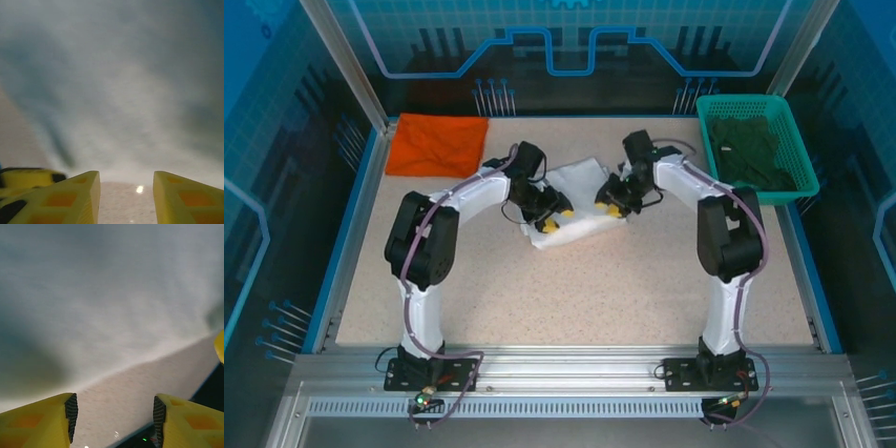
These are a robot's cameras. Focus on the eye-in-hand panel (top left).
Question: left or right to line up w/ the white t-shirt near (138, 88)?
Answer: Right

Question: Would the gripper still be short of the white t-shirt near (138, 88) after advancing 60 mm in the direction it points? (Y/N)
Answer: Y

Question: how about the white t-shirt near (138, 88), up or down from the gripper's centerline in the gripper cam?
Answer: Up

